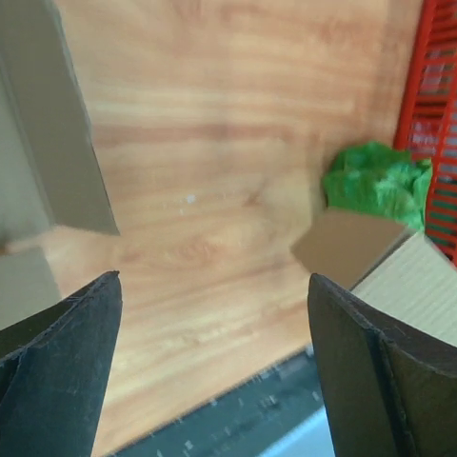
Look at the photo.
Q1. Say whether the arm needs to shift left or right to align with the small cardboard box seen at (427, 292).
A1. right

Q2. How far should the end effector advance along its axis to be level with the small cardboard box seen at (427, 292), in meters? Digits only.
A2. 0.039

